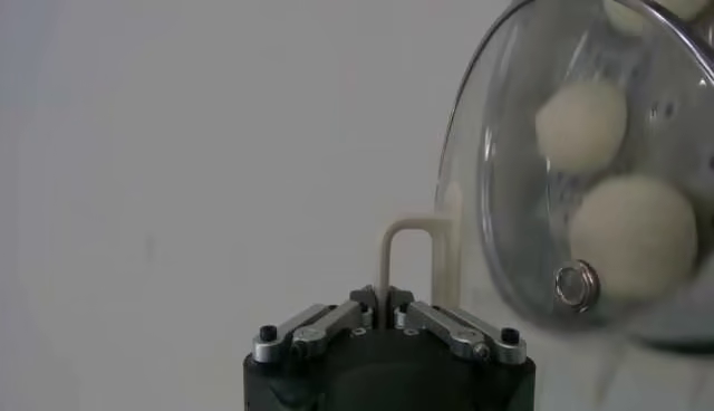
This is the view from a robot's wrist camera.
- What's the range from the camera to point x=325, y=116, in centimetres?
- About 50.5 cm.
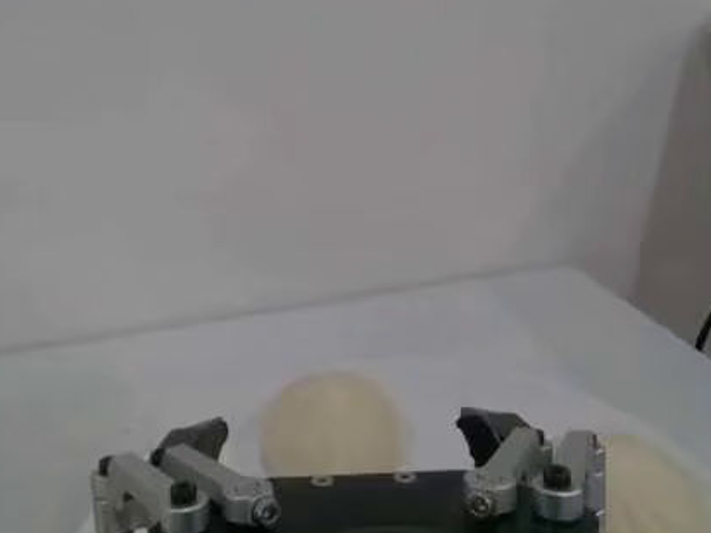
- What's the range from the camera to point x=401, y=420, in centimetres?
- About 38.1 cm.
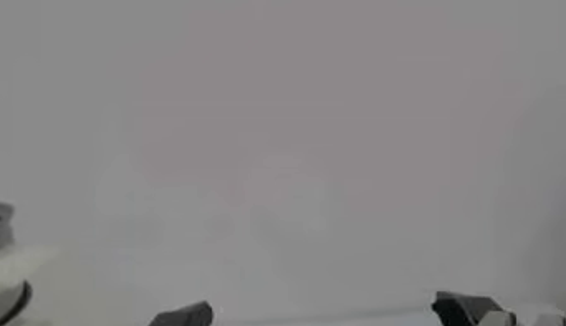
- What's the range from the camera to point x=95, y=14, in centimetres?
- About 66.9 cm.
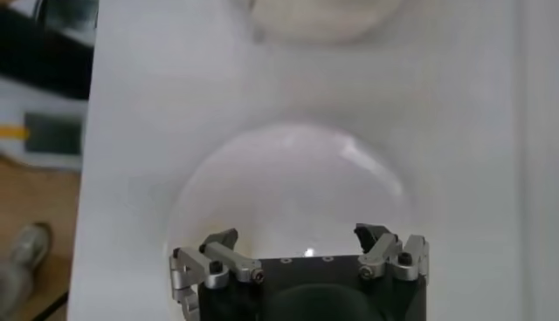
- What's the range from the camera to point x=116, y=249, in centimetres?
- About 35.5 cm.
